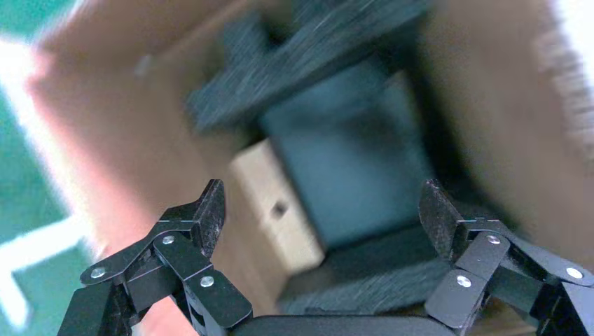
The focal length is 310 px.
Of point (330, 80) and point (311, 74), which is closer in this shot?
point (311, 74)

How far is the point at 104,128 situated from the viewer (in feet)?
0.835

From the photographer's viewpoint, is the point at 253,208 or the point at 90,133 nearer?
the point at 90,133

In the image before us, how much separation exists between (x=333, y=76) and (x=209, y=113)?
0.167 meters

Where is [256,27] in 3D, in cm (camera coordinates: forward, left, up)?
(30.8, 4.2, 14.6)

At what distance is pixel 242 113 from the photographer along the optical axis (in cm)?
35.4

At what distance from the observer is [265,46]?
12.24 inches

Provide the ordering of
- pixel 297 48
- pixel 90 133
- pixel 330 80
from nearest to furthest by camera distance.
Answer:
pixel 90 133 → pixel 297 48 → pixel 330 80

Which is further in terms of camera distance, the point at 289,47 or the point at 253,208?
the point at 253,208

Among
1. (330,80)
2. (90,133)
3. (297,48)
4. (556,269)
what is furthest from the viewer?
(330,80)

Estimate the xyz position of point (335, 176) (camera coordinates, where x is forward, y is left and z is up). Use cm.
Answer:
(43.3, -5.4, -0.6)

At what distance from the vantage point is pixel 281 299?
14.83 inches

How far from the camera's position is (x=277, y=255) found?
1.402 feet

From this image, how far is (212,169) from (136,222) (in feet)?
0.417

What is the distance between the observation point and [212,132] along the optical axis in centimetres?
37.9

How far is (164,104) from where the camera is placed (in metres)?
0.331

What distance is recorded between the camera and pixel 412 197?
41.4 centimetres

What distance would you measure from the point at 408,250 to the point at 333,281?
94 millimetres

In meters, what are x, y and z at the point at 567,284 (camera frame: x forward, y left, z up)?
(0.086, -0.077, -0.032)

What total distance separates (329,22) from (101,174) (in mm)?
243

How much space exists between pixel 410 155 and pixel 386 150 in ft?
0.105

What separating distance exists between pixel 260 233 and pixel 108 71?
9.97 inches

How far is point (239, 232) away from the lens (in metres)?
0.373
